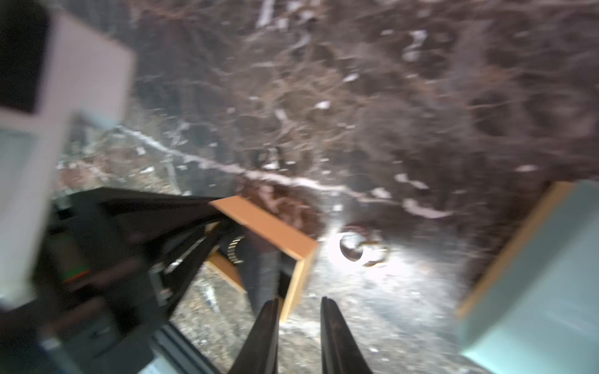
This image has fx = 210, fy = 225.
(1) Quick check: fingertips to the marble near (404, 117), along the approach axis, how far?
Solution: I'd say 5.2 centimeters.
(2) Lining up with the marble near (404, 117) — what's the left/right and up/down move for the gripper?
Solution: That's 5.6 centimeters right and 7.1 centimeters up.
